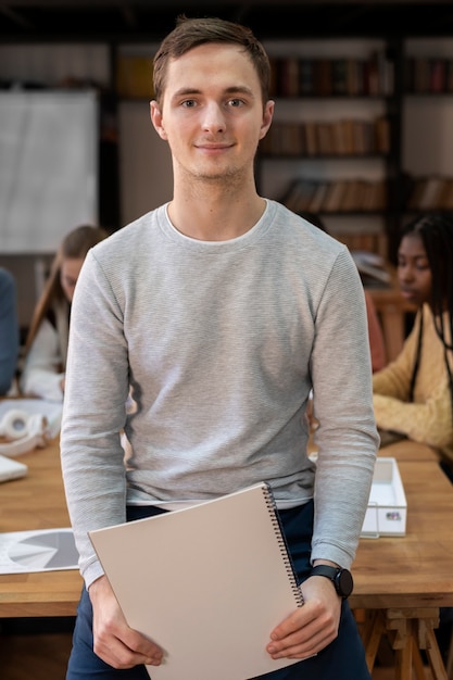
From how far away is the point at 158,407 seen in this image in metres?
1.52

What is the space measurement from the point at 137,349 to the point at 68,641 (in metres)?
1.56

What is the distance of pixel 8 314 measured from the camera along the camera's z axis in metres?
3.06

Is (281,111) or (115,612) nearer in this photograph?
(115,612)

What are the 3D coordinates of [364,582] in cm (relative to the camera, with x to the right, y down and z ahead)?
(23, 41, 161)

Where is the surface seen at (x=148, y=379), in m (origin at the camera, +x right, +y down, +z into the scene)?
(-0.13, 0.06, 1.53)

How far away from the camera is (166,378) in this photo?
1.51 metres

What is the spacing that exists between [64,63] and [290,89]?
1657mm

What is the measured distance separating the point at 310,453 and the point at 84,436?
0.83 metres

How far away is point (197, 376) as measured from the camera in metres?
1.50

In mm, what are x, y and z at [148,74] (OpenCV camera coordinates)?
(-552, -1874, 6672)

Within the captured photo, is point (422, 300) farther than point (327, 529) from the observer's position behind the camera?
Yes

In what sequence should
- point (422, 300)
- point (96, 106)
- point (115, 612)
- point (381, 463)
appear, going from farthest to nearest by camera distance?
point (96, 106), point (422, 300), point (381, 463), point (115, 612)

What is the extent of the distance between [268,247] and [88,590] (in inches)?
23.9

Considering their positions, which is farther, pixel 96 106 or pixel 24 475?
pixel 96 106

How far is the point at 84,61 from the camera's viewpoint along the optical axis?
6879mm

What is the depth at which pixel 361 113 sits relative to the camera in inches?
277

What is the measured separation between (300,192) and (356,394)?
18.1ft

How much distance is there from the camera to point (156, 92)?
4.99 ft

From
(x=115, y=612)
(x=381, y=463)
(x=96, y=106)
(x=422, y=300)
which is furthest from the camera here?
(x=96, y=106)

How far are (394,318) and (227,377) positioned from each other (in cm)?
379

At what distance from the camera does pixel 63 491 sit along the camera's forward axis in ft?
6.68

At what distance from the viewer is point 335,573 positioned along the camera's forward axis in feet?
4.74
